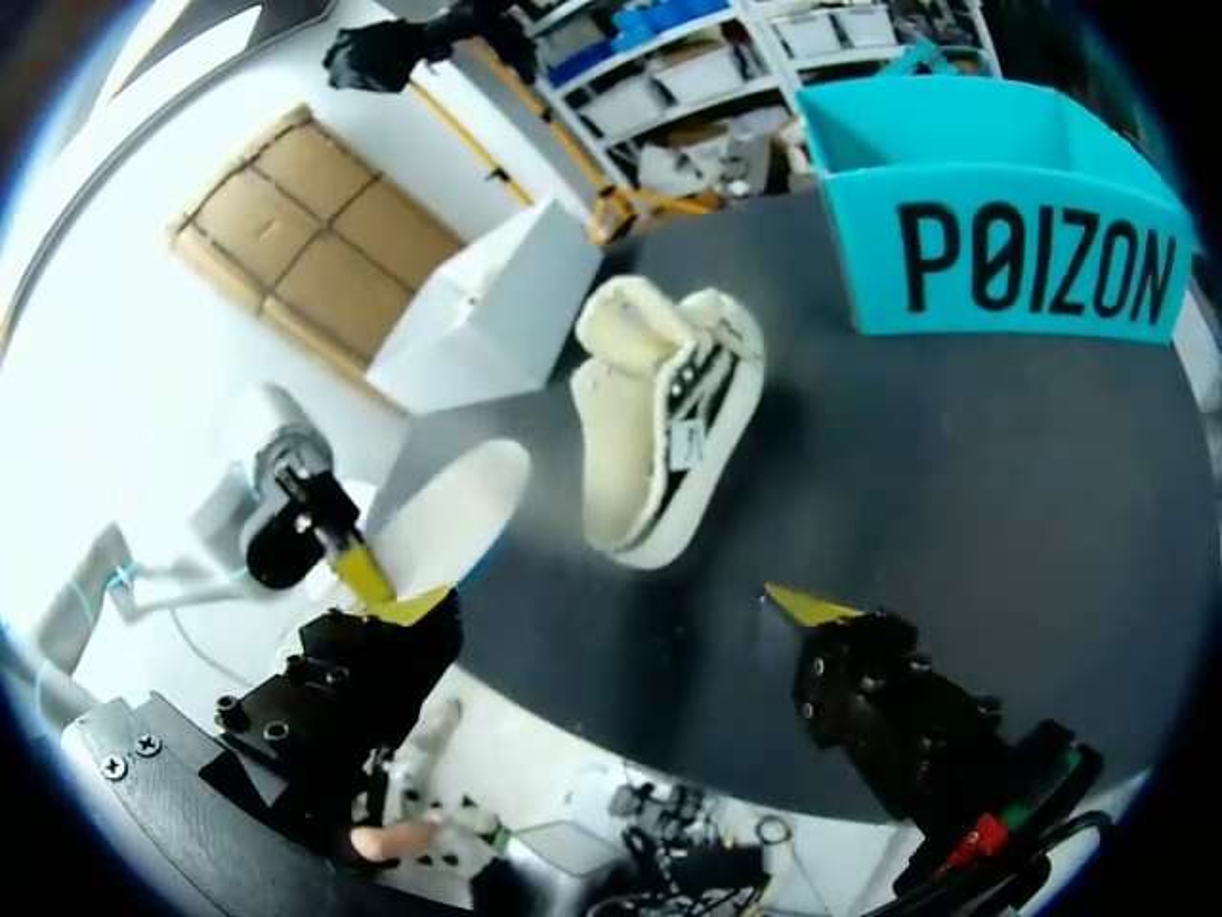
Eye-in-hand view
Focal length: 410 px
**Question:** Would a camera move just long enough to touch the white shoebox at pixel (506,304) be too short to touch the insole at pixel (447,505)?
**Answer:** no

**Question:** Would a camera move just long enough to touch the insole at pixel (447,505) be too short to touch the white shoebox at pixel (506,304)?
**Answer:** yes

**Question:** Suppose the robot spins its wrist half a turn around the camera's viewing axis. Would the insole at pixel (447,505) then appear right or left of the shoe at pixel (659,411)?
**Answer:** right

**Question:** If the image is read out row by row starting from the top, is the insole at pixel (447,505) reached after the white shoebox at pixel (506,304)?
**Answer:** yes

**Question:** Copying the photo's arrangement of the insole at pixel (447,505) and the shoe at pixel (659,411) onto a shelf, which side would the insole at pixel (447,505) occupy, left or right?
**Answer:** left

